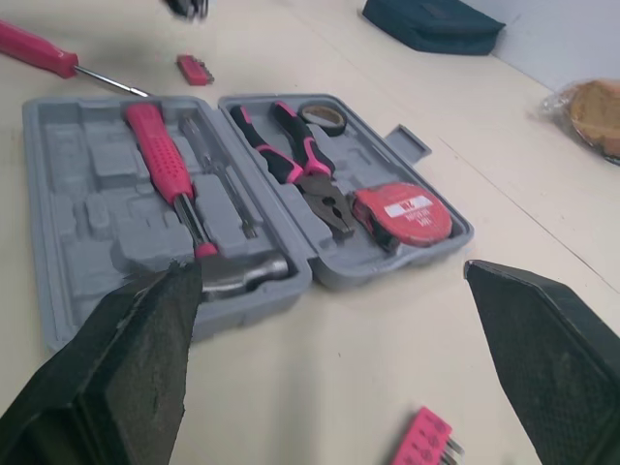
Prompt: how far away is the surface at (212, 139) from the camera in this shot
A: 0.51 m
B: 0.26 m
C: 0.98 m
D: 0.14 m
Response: B

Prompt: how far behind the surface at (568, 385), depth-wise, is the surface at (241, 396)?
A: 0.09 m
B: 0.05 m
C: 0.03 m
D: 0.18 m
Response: A

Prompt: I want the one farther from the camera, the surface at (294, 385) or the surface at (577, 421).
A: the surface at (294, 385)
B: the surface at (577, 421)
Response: A

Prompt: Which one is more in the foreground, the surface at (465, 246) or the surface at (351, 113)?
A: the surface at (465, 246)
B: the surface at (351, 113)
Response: A

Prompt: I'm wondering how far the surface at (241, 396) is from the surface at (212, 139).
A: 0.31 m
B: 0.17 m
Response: B

